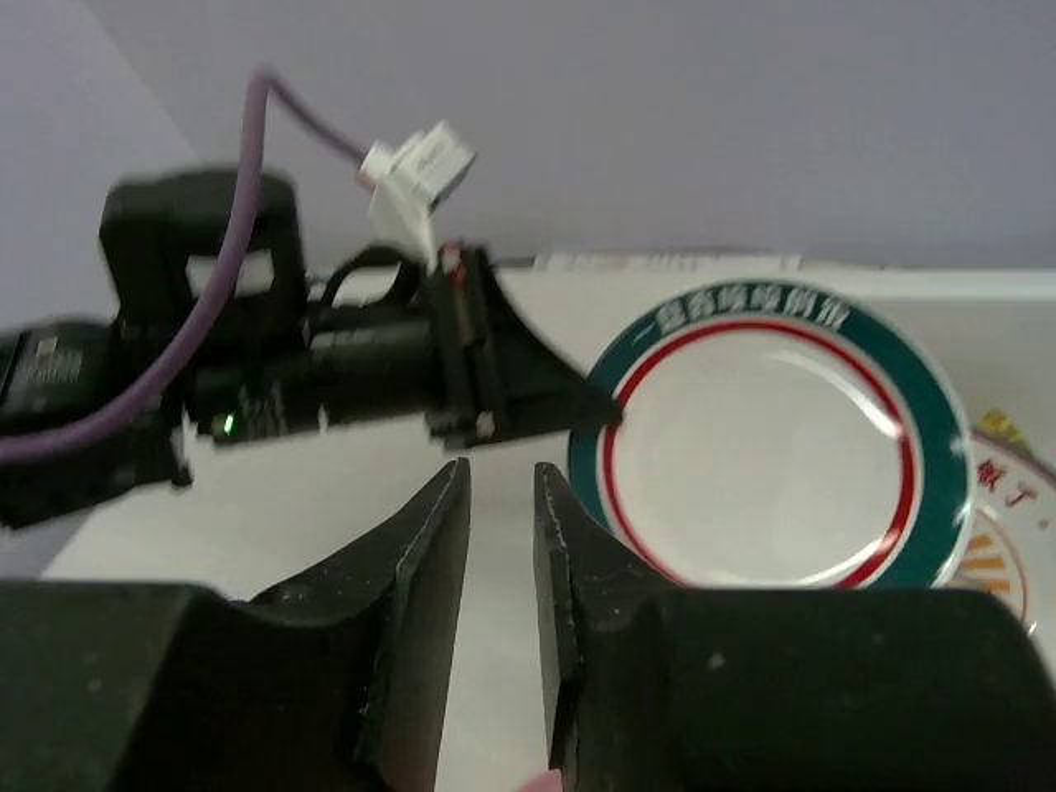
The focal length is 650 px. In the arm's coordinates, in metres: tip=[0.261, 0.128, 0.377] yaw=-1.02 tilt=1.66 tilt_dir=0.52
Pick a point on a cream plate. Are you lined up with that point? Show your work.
Cream plate: pixel (768, 429)
Going straight down, the gripper lands: below the image
Gap right in the image ~ 0.082 m
Gap up in the image ~ 0.148 m
Image right, in the arm's axes = (cos(yaw), sin(yaw)) = (cos(-1.02), sin(-1.02)) = (0.523, -0.852)
Image up, in the arm's axes = (-sin(yaw), cos(yaw)) = (0.852, 0.523)
Move = gap right * image right + gap up * image up = 0.082 * (0.523, -0.852) + 0.148 * (0.852, 0.523) = (0.169, 0.008) m
New position = tip + move = (0.261, 0.128) + (0.169, 0.008) = (0.430, 0.136) m
Distance to move = sqrt(0.169**2 + 0.008**2) = 0.169 m
Lined up (within 0.02 m)? 0.169 >= 0.02, so no
